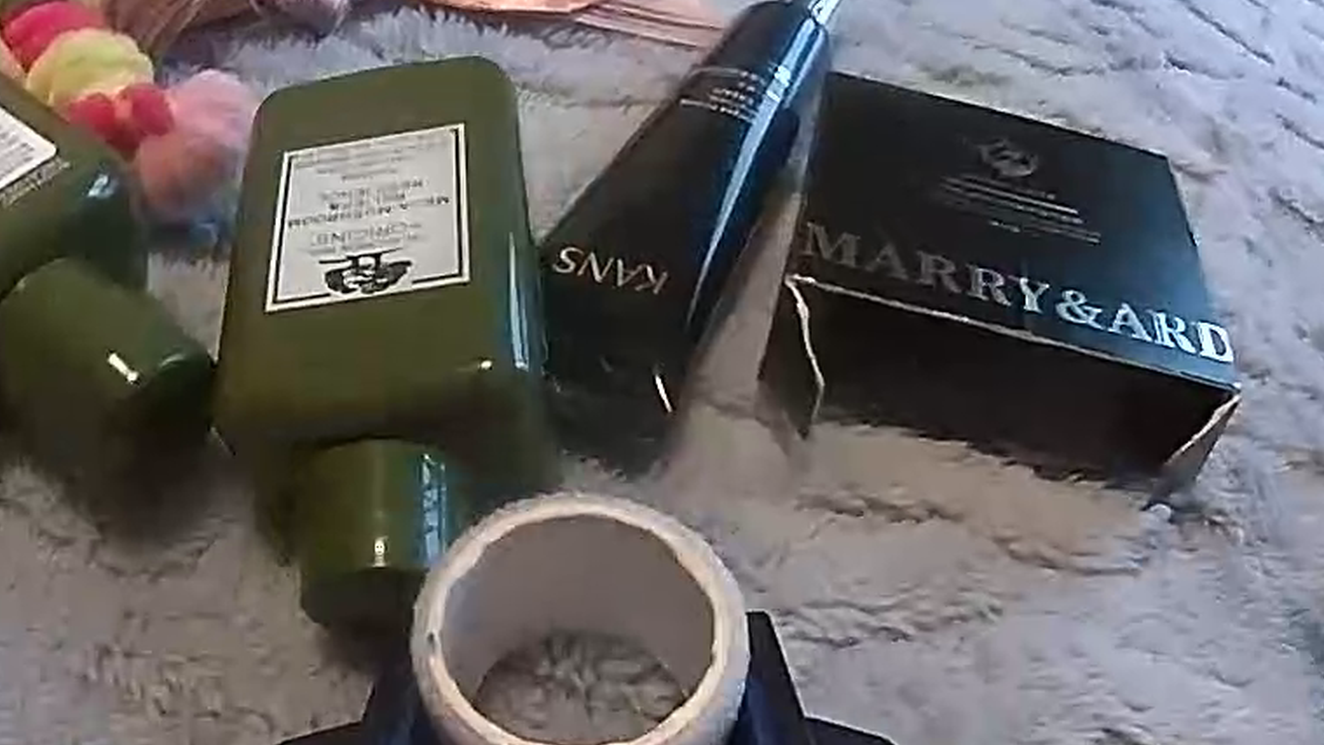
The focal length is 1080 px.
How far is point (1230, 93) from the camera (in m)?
0.27
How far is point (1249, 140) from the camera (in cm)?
24.9
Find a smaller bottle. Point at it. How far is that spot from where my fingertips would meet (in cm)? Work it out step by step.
Where the fingertips would meet: pixel (584, 660), depth ≈ 13.1 cm
Smaller bottle: pixel (375, 353), depth ≈ 12.3 cm
Forward = object depth − fingertip depth = 12.3 − 13.1 = -0.8 cm
Right of the fingertips ≈ -2.4 cm
Down from the fingertips ≈ -3.8 cm
Straight-line distance = √(forward² + right² + down²) = √((-0.8)² + (-2.4)² + (-3.8)²) = 4.6 cm
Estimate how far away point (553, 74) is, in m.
0.21
